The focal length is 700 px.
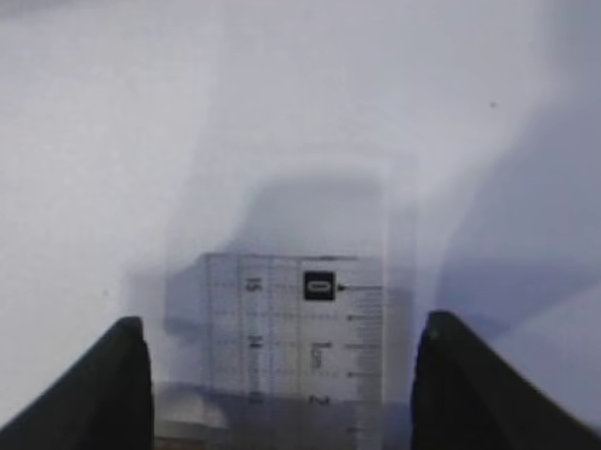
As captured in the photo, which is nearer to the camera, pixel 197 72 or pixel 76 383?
pixel 76 383

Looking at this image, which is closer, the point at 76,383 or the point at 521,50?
the point at 76,383

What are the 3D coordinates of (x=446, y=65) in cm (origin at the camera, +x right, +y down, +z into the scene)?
(2.4, -2.7, 11.6)

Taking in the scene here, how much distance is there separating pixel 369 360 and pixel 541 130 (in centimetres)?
4.8

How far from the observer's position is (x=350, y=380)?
0.12 m

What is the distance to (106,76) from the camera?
0.12m

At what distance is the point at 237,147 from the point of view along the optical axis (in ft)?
0.40

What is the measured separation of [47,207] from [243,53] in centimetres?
4.6

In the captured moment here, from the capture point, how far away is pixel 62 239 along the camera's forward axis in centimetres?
13.0

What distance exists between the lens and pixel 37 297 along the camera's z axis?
5.27 inches

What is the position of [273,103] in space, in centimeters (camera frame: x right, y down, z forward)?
(-0.5, -2.1, 12.0)

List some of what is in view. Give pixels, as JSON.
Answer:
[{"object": "clear ruler", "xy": [299, 399]}]

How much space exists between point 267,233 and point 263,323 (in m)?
0.02

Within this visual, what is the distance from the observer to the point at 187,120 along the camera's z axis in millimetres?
122

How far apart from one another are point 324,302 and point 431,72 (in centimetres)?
4.2

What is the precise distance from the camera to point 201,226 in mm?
127

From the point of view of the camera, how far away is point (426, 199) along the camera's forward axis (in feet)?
0.40
